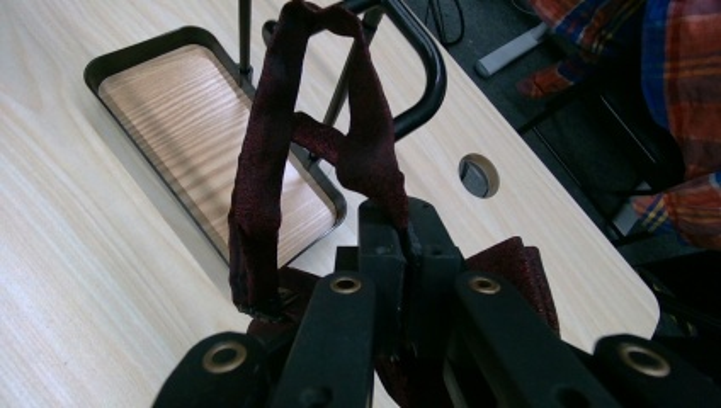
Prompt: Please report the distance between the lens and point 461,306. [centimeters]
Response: 6.8 cm

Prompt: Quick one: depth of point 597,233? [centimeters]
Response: 41.5 cm

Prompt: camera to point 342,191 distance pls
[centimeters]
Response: 32.6 cm

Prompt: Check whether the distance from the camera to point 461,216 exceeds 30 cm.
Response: yes

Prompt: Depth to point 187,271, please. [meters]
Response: 0.266 m

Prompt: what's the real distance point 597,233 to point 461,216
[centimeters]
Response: 17.9 cm

